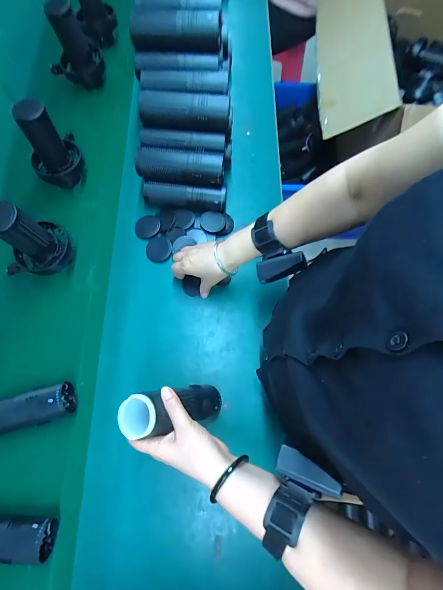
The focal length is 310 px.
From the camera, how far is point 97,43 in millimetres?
807

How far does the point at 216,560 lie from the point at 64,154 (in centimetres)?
75.9

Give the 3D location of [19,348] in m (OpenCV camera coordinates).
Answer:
(-0.417, 0.111, 0.639)

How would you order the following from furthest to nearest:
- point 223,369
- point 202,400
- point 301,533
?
point 223,369 → point 202,400 → point 301,533

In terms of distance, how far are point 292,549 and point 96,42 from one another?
1.110 meters

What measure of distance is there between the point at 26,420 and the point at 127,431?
21.4cm

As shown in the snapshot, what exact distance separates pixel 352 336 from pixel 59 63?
2.960 ft

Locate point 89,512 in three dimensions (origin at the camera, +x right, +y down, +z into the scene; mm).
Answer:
(-202, 334, 475)

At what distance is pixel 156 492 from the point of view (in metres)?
0.479

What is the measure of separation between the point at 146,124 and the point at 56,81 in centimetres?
35.5

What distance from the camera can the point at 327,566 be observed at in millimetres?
271

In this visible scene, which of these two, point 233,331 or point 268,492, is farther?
point 233,331

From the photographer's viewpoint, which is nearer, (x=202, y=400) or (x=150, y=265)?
(x=202, y=400)

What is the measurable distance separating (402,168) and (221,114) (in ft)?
1.209

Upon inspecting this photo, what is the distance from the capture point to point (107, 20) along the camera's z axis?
793mm

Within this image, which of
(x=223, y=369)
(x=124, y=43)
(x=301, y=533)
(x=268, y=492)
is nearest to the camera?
(x=301, y=533)

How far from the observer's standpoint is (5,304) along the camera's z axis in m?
0.645

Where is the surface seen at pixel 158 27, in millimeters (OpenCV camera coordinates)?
(-119, -508, 587)

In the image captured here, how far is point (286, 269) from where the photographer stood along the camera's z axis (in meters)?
0.437

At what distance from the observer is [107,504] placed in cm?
47.8

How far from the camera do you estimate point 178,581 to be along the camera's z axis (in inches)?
18.09

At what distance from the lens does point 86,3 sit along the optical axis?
0.753 m

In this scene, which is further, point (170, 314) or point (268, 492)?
point (170, 314)
